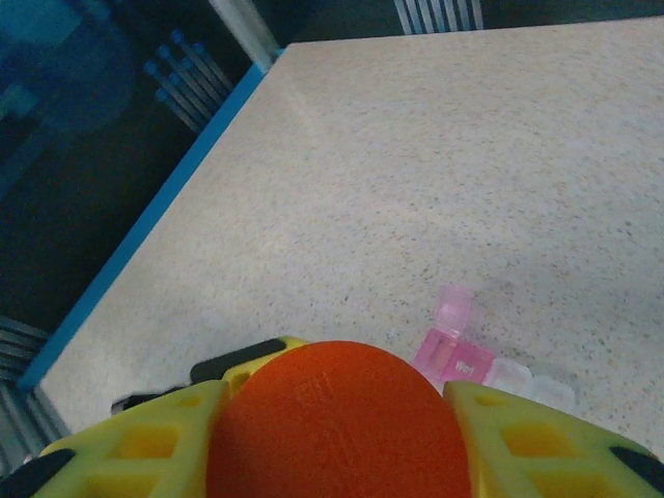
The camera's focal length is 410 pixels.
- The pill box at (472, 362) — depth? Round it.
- 12 in
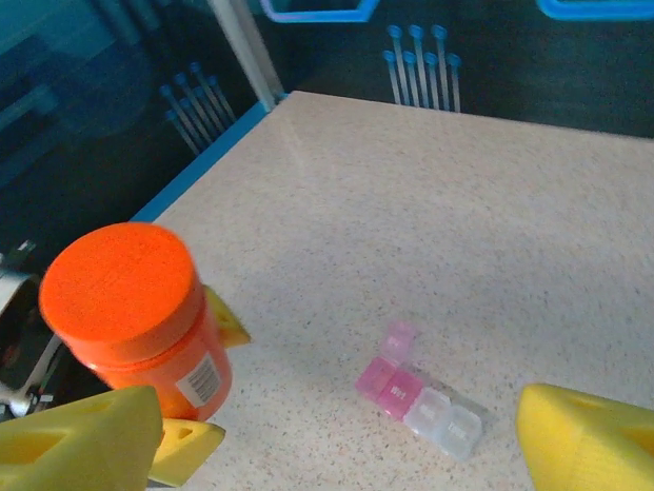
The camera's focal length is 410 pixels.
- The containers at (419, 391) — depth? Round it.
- 15 in
